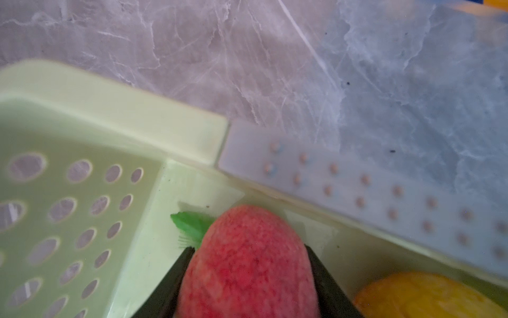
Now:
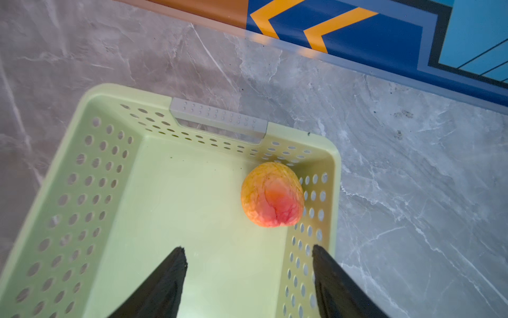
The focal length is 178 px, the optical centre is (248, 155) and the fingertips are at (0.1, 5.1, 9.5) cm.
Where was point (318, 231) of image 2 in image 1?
out of view
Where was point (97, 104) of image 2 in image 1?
[24, 122]
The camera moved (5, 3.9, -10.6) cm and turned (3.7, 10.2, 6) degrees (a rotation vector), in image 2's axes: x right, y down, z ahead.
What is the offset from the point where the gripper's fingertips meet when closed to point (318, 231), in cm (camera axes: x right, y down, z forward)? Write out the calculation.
Same point in image 1: out of view, so can't triangulate
Estimated depth ~ 15.1 cm
Right of the camera ~ 5.9 cm
Down from the camera ~ 6.0 cm
Offset = (right, down, depth) - fingertips = (5.9, 6.0, 15.1) - (0.1, 5.1, 9.5) = (5.8, 0.9, 5.6) cm
Between the fingers? no
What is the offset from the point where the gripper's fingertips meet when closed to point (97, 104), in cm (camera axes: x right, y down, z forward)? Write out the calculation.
Same point in image 1: (24, 122)
Lens distortion: small
Corrected for the turn = (24, 122) rotated by (-3.7, -10.2, -6) degrees = (-83, 158)
Shift in x = -83 - 97 = -180 px
Pixels from centre = -83 - 248 = -331 px
Depth = (focal length * move right - pixels from centre * move ahead) / shift = (178 * 5 - (-331) * (-10.6)) / (-180) = (890 - 3508.6) / (-180) = -2618.6 / (-180) = 14.5 cm
Right of the camera ~ -12.3 cm
Down from the camera ~ -3.9 cm
Offset = (right, down, depth) - fingertips = (-12.3, -3.9, 14.5) - (0.1, 5.1, 9.5) = (-12.4, -9.0, 5.0) cm
Between the fingers? no
